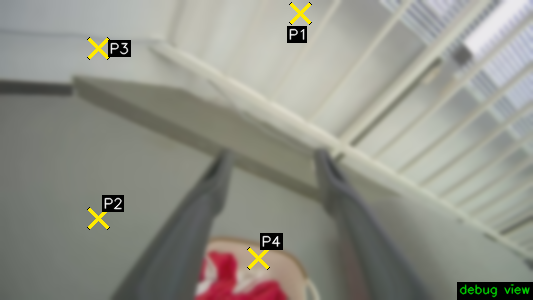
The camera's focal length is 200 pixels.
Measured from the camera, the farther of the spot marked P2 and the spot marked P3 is the spot marked P3.
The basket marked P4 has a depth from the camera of 511 mm.
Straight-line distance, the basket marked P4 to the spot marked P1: 911 mm.
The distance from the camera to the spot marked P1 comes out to 837 mm.
